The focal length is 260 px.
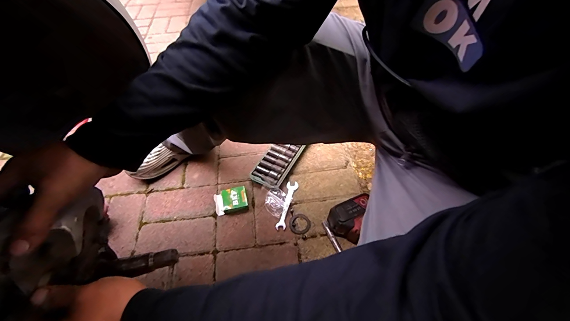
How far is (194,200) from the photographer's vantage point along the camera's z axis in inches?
28.41

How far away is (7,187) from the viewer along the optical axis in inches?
10.39

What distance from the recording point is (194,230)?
66.7 centimetres

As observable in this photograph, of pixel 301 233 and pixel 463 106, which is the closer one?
pixel 463 106

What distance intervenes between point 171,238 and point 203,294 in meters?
0.458

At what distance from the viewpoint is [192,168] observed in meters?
0.788

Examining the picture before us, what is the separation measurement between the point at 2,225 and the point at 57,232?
0.048 meters

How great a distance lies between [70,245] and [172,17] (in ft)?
4.916

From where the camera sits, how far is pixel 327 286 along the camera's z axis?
222 millimetres

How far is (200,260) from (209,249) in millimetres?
31

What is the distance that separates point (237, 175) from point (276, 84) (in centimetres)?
42.8

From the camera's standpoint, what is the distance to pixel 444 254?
0.186m

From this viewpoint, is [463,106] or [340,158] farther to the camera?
[340,158]

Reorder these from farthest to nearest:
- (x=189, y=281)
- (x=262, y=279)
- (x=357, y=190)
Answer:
(x=357, y=190) → (x=189, y=281) → (x=262, y=279)

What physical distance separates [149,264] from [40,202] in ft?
0.491

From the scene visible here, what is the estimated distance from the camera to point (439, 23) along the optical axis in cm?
22.6

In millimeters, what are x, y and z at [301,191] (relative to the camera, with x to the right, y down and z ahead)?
(46, 89, 734)

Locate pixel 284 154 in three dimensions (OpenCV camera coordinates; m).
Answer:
(-0.002, -0.018, 0.789)

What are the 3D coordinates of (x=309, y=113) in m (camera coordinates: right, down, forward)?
(0.044, -0.084, 0.463)

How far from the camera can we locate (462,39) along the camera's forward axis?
216 mm

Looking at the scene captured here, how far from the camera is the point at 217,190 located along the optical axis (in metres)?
0.741

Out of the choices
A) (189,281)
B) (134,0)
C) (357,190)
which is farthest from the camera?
(134,0)

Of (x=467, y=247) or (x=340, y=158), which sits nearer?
(x=467, y=247)
